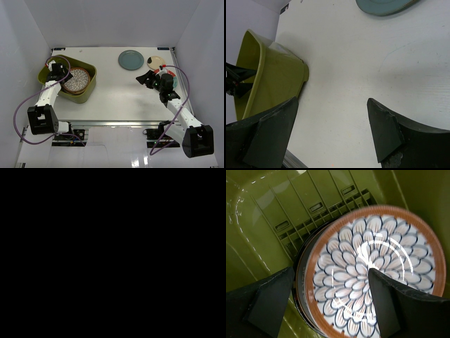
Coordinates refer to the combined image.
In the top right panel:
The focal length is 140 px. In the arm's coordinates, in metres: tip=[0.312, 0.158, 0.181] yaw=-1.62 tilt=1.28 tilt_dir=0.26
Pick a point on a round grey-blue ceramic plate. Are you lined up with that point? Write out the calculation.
Round grey-blue ceramic plate: at (383, 5)
Where the gripper would land if it went straight down: (395, 111)
Gap right in the picture ≈ 0.009 m (measured parallel to the ground, though from here the point appears left of the landing spot)
Gap up in the picture ≈ 0.228 m
Picture right, in the arm's axes = (cos(yaw), sin(yaw)) = (cos(-1.62), sin(-1.62)) = (-0.049, -0.999)
Picture up, in the arm's axes = (-sin(yaw), cos(yaw)) = (0.999, -0.049)
Move = gap right · picture right + gap up · picture up = 0.009 · (-0.049, -0.999) + 0.228 · (0.999, -0.049) = (0.227, -0.020) m
New position = tip + move = (0.312, 0.158) + (0.227, -0.020) = (0.539, 0.138) m
Distance to move = √(0.227² + (-0.020)²) = 0.228 m
Lined up (within 0.02 m)? 0.228 ≥ 0.02, so no
